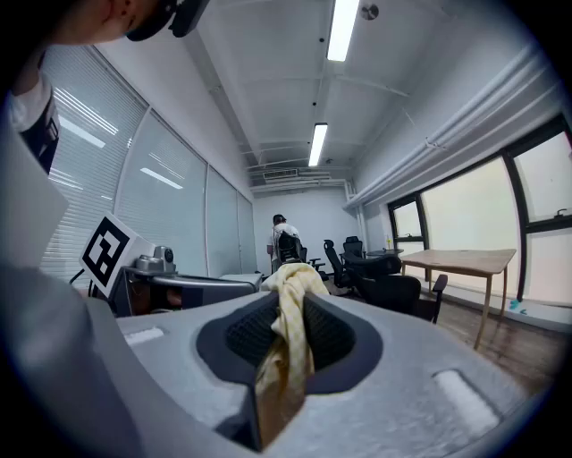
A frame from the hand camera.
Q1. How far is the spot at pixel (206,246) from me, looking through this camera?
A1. About 67.8 in.

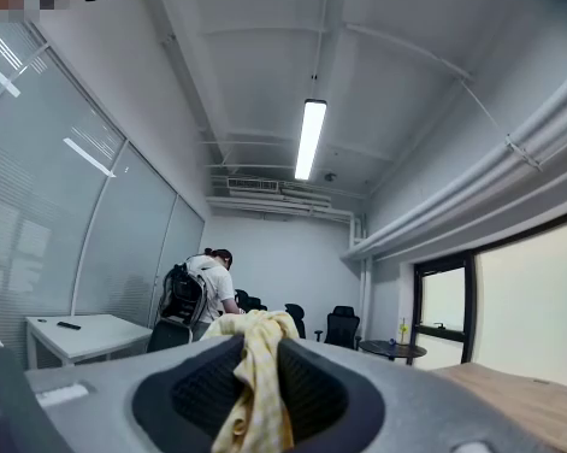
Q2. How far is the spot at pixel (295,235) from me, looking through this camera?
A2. About 151.0 in.

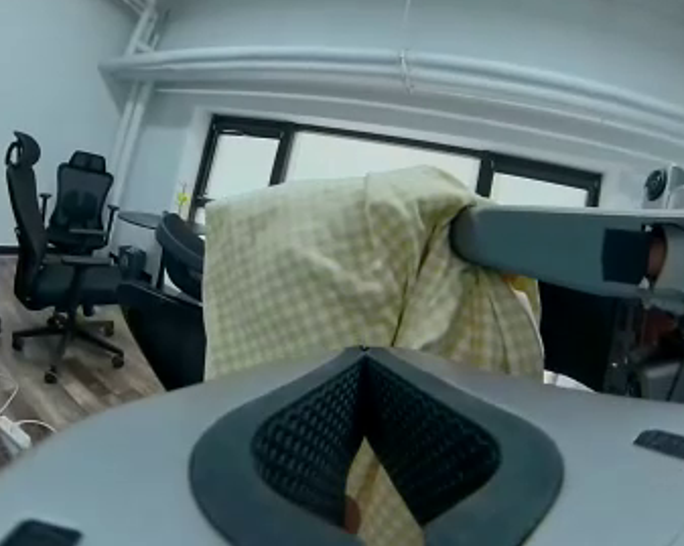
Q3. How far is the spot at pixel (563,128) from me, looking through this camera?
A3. About 70.1 in.

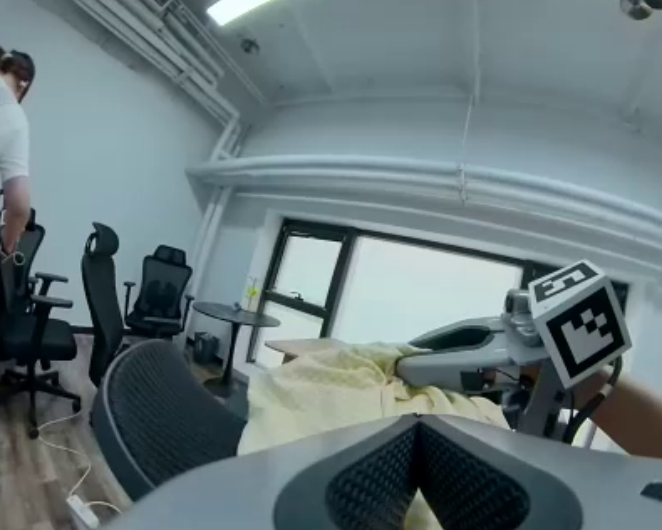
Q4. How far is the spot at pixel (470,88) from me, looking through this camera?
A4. About 83.7 in.

